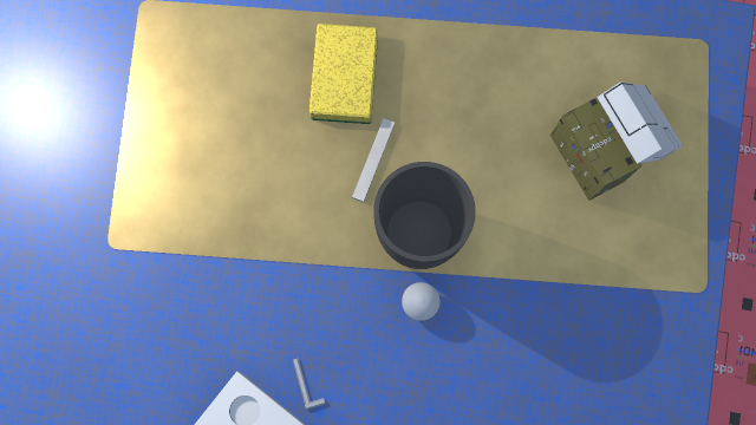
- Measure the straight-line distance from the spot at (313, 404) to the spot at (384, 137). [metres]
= 0.27
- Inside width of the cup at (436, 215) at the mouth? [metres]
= 0.08
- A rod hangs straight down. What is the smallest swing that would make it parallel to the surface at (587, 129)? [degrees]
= 90
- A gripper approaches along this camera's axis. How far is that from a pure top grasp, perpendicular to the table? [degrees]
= 11
